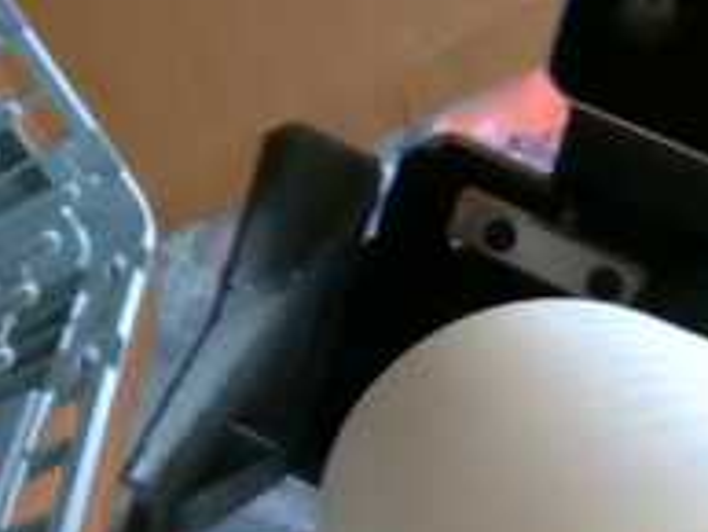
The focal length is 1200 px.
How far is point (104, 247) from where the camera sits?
69.4 cm

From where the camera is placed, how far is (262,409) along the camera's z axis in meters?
0.187

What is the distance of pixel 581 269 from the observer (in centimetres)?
20.6

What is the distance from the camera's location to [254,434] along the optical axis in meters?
0.188

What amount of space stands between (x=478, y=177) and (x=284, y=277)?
51 millimetres

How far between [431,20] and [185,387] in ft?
2.242

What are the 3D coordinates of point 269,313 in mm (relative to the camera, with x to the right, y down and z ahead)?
(-13, 7, 175)

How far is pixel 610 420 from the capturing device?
0.290 feet

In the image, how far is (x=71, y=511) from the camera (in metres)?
0.486

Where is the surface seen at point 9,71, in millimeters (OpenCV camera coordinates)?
(-196, -109, 684)

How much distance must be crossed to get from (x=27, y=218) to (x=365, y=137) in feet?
0.891

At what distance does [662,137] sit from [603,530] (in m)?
0.128

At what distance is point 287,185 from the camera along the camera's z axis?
0.192 meters

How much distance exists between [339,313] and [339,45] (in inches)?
25.16

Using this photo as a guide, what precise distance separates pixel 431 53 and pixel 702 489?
773mm

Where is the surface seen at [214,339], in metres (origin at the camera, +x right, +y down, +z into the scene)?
(-0.020, 0.011, 0.168)

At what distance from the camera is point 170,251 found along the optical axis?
896 mm

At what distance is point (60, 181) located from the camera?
693 mm
